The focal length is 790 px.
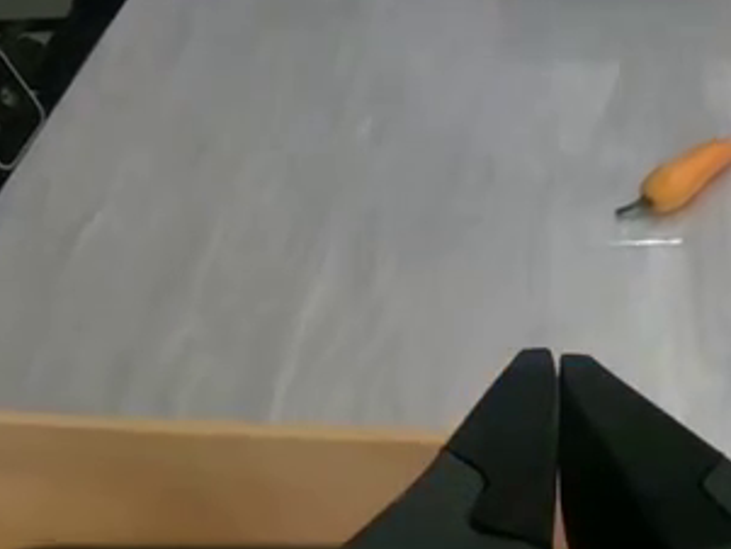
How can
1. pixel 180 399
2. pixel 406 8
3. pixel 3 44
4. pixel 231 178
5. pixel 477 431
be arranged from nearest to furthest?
pixel 477 431
pixel 180 399
pixel 231 178
pixel 3 44
pixel 406 8

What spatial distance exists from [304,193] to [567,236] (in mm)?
113

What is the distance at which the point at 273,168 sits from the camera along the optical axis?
1.168 ft

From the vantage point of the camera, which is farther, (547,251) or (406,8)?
(406,8)

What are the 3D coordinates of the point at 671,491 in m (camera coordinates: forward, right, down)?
(0.064, 0.026, 0.018)

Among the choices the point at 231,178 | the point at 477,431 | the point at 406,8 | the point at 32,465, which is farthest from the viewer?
the point at 406,8

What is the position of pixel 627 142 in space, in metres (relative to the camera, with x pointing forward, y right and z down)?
(0.328, 0.114, -0.057)

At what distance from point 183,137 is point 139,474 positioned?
0.728 feet

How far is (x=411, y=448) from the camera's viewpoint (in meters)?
0.17

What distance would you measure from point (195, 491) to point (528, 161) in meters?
0.20

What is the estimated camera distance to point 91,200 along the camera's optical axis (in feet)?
1.18

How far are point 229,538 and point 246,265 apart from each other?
0.445ft

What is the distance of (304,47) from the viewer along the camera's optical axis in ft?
1.36

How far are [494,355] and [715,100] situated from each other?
16.8cm

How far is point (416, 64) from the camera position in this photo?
391 mm

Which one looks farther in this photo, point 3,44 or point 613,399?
point 3,44

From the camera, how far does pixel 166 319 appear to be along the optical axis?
1.014 ft

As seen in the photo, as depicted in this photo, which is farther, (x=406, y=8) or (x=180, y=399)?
(x=406, y=8)

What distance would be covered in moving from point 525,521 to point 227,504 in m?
0.14

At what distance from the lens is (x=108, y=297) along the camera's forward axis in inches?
12.67

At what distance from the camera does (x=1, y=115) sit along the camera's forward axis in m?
0.38

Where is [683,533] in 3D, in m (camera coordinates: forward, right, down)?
(0.059, 0.025, 0.020)

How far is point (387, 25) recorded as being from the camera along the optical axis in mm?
418
